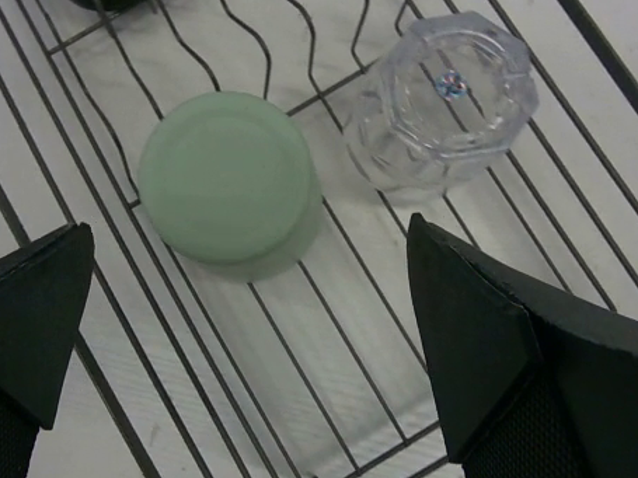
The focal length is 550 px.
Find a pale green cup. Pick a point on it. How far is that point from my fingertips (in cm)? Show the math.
Where the fingertips would meet: at (243, 265), depth ≈ 14.8 cm
Pale green cup: at (229, 188), depth ≈ 18.1 cm
Forward = object depth − fingertip depth = 18.1 − 14.8 = 3.3 cm
Right of the fingertips ≈ -0.7 cm
Down from the fingertips ≈ -2.0 cm
Straight-line distance = √(forward² + right² + down²) = √(3.3² + (-0.7)² + (-2.0)²) = 3.9 cm
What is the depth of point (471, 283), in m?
0.100
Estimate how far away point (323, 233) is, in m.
0.329
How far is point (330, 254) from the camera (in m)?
0.327
